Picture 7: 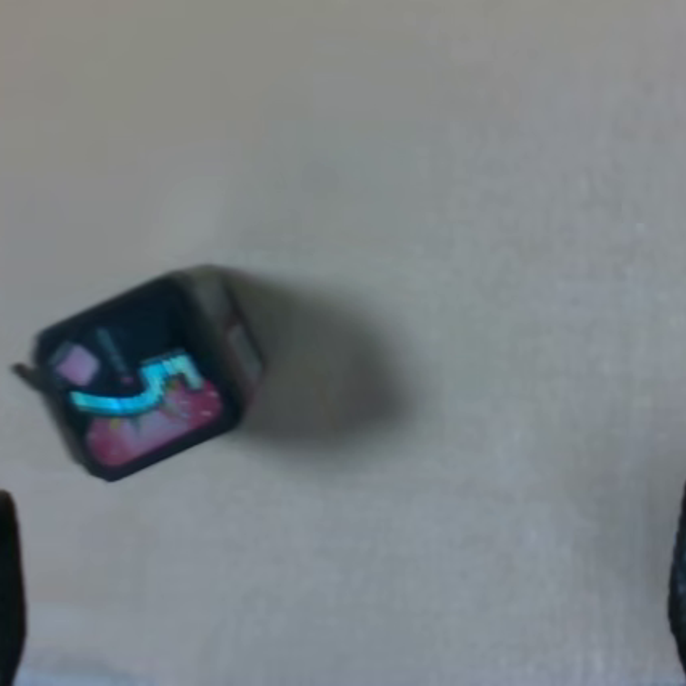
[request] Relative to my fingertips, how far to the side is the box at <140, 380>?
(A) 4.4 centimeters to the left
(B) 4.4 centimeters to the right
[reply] A
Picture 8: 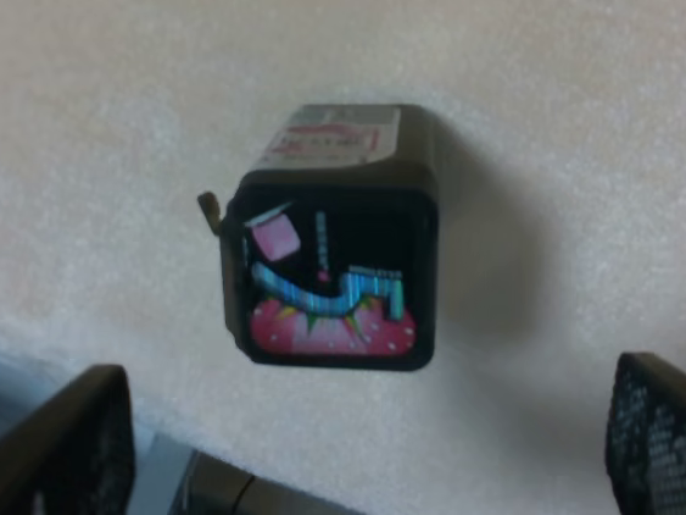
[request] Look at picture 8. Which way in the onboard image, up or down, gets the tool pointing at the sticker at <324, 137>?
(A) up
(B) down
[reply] A
